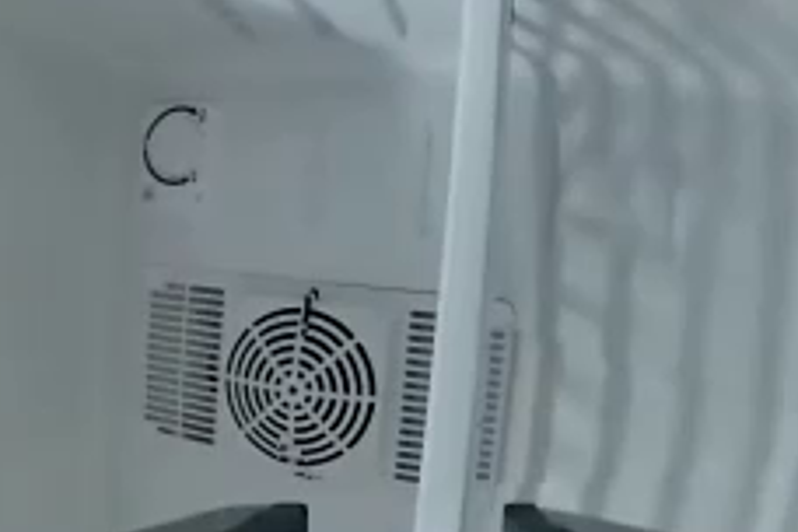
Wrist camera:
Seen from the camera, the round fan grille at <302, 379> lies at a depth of 25.0 centimetres.
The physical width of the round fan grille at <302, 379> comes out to 7.8 centimetres.
